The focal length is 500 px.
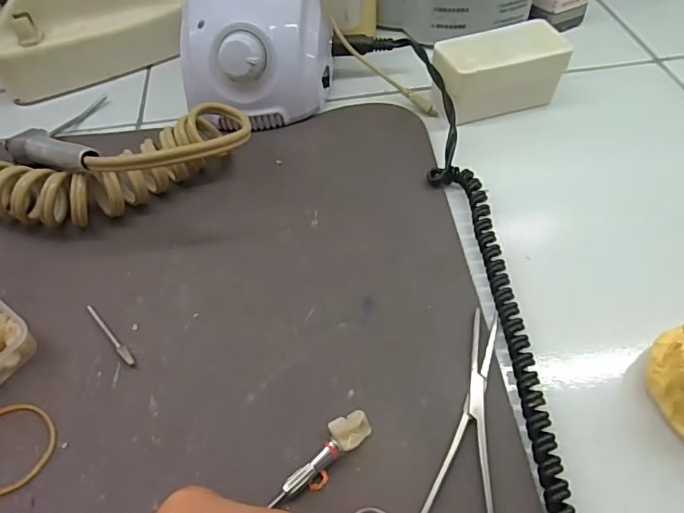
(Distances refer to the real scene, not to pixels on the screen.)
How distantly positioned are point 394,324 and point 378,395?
0.132ft

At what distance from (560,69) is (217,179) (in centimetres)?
24.2

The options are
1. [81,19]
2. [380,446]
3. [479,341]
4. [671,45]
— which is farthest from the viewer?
[671,45]

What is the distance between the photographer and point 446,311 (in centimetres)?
26.2

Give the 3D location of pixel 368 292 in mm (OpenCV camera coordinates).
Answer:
(14, 20, 272)

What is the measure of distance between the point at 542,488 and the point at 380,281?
0.12 m

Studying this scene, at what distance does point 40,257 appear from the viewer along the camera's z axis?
285mm

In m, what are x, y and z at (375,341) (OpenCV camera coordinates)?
(0.016, 0.043, 0.254)

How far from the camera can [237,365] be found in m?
0.24

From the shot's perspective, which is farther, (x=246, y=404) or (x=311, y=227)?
(x=311, y=227)

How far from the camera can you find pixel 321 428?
22.5 centimetres

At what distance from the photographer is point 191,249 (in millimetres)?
292

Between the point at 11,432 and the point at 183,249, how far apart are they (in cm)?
12.6

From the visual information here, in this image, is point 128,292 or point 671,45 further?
point 671,45

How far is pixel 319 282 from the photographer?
275mm

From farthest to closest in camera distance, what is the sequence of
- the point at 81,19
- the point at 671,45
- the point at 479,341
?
the point at 671,45, the point at 81,19, the point at 479,341

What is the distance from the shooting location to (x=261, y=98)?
1.092 ft

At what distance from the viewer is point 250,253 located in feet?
0.95

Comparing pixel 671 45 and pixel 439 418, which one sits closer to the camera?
pixel 439 418

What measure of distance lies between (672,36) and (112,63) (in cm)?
53.0

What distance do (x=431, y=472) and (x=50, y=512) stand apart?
16.3 cm

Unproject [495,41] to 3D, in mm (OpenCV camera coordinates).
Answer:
(105, -147, 348)

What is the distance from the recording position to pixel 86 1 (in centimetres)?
36.9
